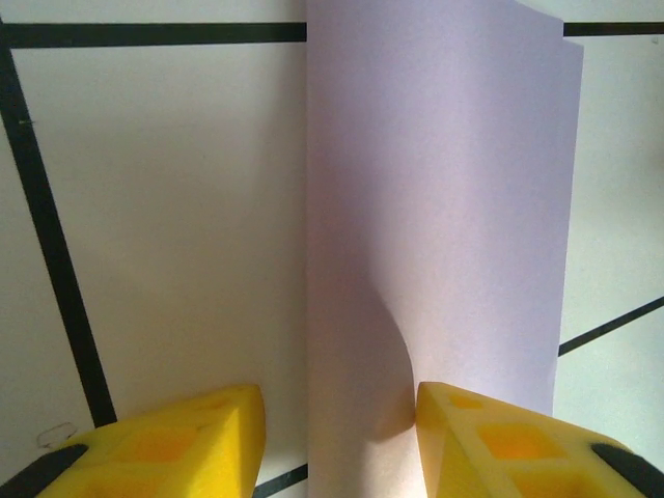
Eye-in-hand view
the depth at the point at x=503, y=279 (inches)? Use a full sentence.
The z-distance from the camera to the point at x=503, y=279 is 4.6 inches.
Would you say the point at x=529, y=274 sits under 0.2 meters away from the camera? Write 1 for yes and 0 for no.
1
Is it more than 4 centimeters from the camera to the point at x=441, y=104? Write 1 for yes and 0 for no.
1
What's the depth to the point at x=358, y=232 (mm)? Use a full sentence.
From the lens, the point at x=358, y=232 is about 95 millimeters away.
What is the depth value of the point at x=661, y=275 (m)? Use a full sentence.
Looking through the camera, the point at x=661, y=275 is about 0.158 meters away.
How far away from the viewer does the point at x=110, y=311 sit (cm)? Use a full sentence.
Measured from the camera, the point at x=110, y=311 is 7.8 centimeters away.
